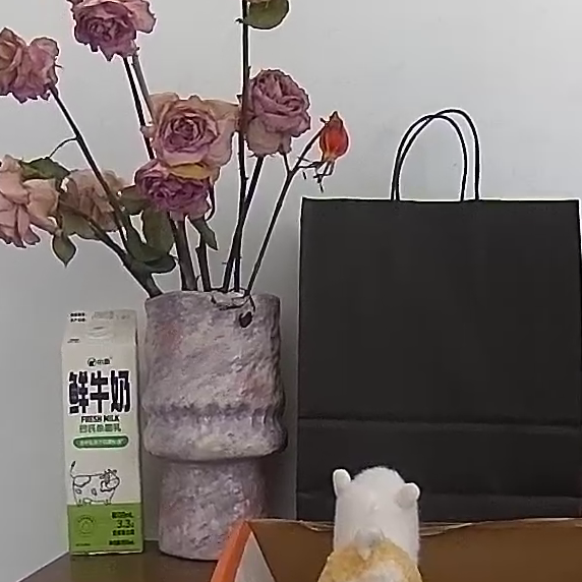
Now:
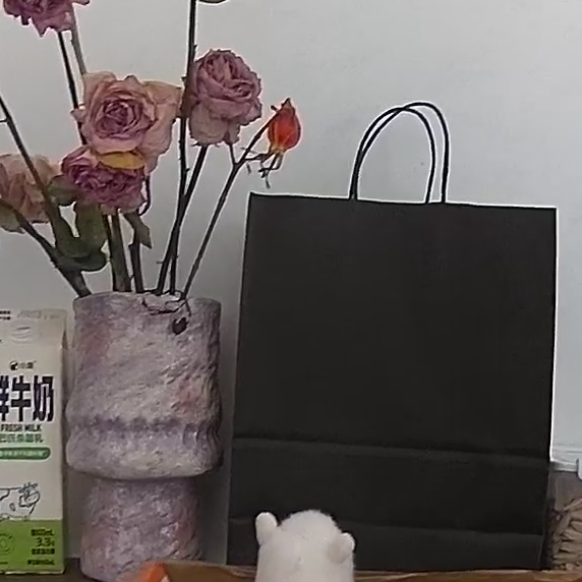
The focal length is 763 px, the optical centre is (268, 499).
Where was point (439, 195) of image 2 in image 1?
[472, 194]
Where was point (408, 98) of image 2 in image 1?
[440, 106]
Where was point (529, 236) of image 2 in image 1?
[555, 227]
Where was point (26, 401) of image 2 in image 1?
[105, 394]
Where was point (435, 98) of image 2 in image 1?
[464, 105]
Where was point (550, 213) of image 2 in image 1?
[574, 205]
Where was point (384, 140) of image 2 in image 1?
[419, 146]
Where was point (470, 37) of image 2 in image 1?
[492, 46]
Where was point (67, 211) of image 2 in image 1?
[136, 219]
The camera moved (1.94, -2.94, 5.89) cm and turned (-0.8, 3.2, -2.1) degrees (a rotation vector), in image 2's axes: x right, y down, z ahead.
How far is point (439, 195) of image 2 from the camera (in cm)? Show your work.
Match in image 1: (472, 194)
Lens distortion: too large to triangulate
Depth by eye ~ 64.9 cm
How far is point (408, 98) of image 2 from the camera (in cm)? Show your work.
Match in image 1: (440, 106)
Lens distortion: too large to triangulate
Depth by eye ~ 63.8 cm
